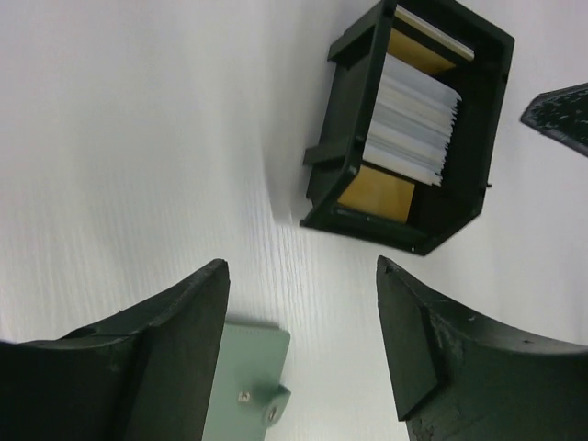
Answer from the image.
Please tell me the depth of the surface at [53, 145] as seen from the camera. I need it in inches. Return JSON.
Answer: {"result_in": 8.9}
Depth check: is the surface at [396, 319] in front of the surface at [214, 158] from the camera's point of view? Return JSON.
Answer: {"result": true}
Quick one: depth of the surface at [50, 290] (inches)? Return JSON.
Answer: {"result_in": 9.0}
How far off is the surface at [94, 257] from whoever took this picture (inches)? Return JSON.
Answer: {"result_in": 9.4}
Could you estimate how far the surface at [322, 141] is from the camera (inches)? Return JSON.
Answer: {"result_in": 11.4}
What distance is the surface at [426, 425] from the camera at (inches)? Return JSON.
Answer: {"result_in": 3.4}
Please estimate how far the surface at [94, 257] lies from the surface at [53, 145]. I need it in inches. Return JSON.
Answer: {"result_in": 3.0}
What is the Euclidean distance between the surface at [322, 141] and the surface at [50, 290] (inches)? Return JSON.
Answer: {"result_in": 8.6}
